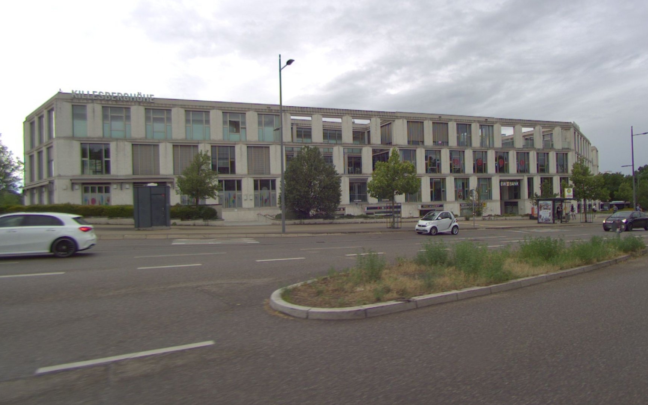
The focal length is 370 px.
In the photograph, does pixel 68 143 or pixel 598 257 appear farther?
pixel 68 143

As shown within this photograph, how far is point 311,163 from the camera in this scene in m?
36.7

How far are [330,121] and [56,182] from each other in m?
35.5

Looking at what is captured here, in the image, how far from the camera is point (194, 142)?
145 ft

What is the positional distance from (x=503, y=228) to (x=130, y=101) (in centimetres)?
4017

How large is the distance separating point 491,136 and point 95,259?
5799cm

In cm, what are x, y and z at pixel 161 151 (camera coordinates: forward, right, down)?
(4298, -1856, -565)

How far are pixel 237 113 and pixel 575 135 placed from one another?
6301 centimetres

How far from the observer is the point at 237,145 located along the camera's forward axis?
45.5 m

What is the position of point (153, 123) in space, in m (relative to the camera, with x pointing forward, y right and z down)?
(43.10, -19.51, -8.79)

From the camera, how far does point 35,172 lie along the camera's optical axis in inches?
1814

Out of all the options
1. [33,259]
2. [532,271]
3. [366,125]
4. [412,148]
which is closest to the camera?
[532,271]

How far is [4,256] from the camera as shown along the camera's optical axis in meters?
11.7

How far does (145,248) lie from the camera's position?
14096 millimetres

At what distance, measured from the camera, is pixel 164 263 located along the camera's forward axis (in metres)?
9.65

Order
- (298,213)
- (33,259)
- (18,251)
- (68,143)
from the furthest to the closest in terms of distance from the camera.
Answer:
(68,143) > (298,213) > (18,251) > (33,259)

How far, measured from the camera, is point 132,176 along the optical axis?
41.7 m

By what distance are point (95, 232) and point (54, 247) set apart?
3.93 feet

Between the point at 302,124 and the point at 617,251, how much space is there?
160 ft

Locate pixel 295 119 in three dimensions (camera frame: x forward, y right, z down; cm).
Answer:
(5529, -420, -1189)

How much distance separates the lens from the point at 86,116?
40.8 metres

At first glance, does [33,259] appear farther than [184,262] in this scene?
Yes

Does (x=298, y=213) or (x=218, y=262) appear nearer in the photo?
(x=218, y=262)
